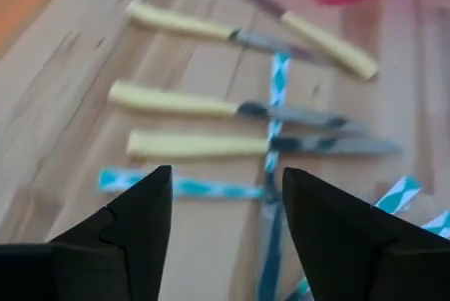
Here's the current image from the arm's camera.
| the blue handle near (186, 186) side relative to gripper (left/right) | Left. |
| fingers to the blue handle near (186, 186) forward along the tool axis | 11.0 cm. |
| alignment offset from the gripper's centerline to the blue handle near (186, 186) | 1.9 cm left / 6.8 cm down. |
